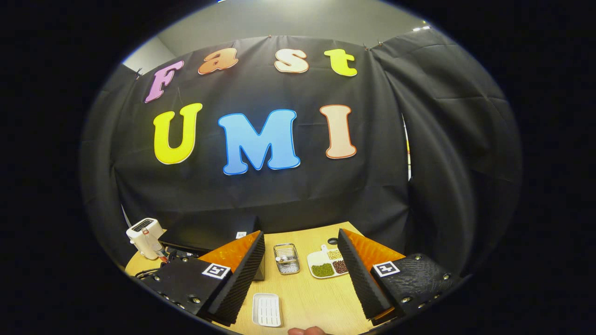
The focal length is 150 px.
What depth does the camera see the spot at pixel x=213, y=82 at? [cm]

approx. 50 centimeters

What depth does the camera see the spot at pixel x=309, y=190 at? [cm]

approx. 64 centimeters

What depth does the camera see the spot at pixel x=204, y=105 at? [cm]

approx. 51 centimeters

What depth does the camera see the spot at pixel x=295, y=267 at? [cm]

approx. 40 centimeters

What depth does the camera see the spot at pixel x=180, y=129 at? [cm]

approx. 50 centimeters

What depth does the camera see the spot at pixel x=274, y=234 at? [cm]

approx. 63 centimeters

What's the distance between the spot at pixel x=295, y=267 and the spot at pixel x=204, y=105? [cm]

approx. 83 centimeters

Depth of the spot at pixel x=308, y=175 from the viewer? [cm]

approx. 63 centimeters

